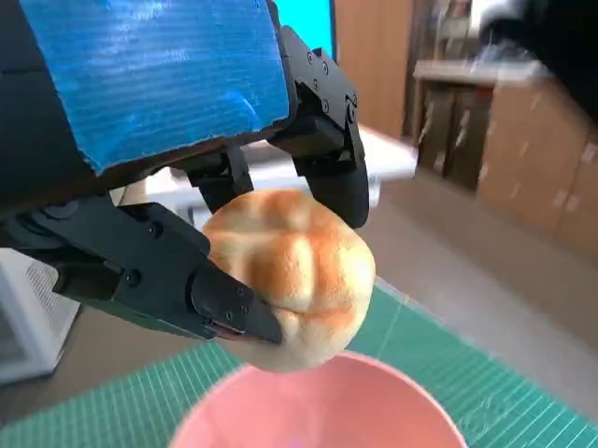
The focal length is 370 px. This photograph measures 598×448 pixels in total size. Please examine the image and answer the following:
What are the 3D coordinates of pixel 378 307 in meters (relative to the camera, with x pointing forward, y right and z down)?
(0.501, 0.111, 0.111)

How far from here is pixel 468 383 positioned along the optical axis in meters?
0.383

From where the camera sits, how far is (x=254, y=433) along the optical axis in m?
0.280

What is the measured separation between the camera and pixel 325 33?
3.022 ft

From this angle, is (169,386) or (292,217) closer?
(292,217)

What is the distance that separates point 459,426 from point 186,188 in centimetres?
62.0

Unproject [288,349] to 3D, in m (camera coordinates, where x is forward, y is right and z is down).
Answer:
(0.141, -0.004, 0.048)

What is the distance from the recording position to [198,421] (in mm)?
247

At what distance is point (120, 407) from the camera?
37.4 cm

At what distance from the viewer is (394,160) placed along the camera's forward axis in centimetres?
92.3

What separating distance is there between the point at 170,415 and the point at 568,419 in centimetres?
38.3

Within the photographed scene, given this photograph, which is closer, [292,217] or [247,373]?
[292,217]

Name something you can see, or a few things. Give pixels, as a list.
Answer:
- bun (291,279)

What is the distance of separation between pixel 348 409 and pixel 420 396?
6.0 cm

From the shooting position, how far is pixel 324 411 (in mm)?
298

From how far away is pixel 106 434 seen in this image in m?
0.348

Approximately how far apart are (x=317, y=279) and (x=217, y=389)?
0.578 feet

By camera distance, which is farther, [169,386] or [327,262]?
[169,386]
